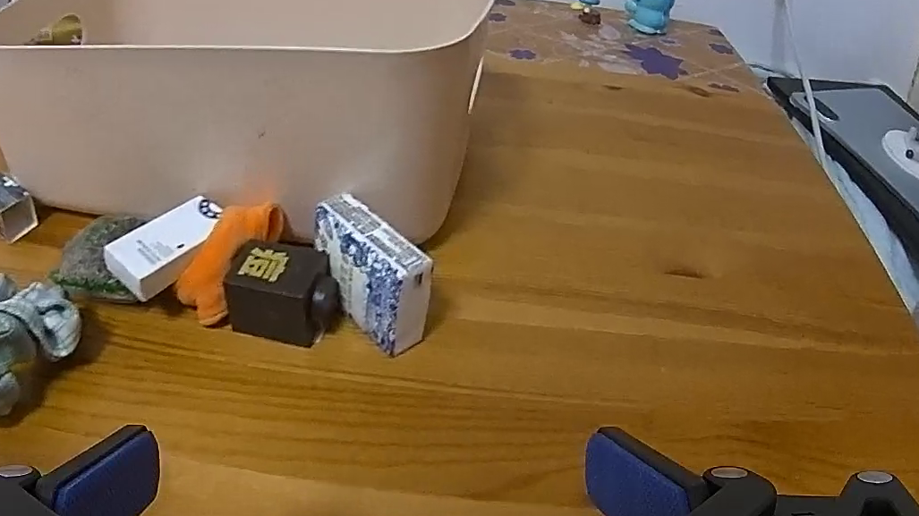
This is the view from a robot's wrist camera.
- What is the real-world size of the white box at (154, 253) at its longest in cm? Format: JSON
- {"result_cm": 5}
- Estimate the distance between the camera and the blue-patterned box at (383, 274). I need it in cm. Format: JSON
- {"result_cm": 27}
- Report the longest visible dimension of the blue-patterned box at (383, 274). I need it in cm. Format: JSON
- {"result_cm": 7}
